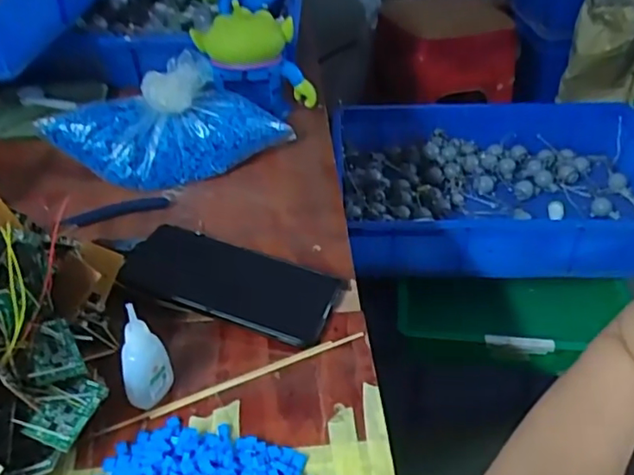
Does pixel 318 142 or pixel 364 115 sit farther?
pixel 364 115

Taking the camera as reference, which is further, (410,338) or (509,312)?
(509,312)

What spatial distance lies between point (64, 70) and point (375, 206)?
1.935 ft

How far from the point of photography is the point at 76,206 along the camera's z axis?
2.132 ft

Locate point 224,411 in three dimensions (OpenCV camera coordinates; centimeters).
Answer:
(-6.5, 12.1, 40.8)

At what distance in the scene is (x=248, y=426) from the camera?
39.8 cm

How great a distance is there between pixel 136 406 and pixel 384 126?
1.014 m

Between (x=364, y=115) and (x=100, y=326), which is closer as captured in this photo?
(x=100, y=326)

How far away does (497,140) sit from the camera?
130.5 centimetres

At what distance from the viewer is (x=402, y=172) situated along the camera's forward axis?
1237 millimetres

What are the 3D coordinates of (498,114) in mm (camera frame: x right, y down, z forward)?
(404, -274, 1300)

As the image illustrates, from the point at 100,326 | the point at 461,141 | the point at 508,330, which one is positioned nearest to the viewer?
the point at 100,326

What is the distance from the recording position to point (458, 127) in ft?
4.262

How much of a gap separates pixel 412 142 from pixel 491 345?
56.3 centimetres

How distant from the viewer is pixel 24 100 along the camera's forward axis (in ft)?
2.802

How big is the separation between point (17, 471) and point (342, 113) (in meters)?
1.108

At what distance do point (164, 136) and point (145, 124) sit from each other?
0.026 m

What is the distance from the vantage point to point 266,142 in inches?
26.66

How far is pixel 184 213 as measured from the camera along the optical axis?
0.602 metres

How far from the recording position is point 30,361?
0.366 m

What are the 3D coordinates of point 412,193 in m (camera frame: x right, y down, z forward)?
(0.185, -0.086, 1.136)

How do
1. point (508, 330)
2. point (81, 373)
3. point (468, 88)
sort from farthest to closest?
point (468, 88) > point (508, 330) > point (81, 373)

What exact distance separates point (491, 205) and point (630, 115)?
423 mm
